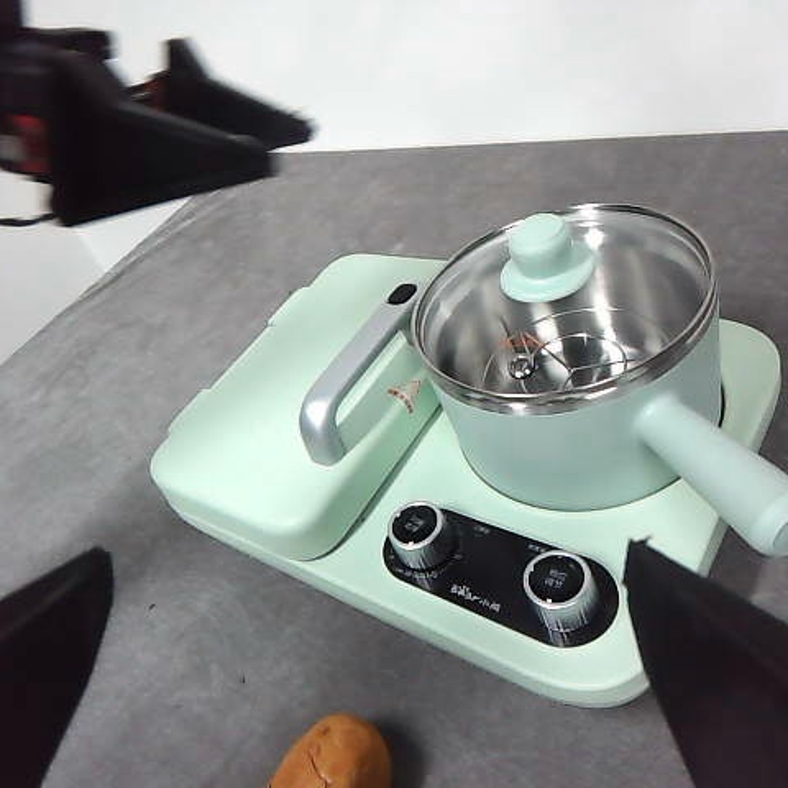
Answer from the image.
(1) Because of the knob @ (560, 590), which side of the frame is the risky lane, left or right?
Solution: right
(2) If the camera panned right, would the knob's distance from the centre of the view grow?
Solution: no
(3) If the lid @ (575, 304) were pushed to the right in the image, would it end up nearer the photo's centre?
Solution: no
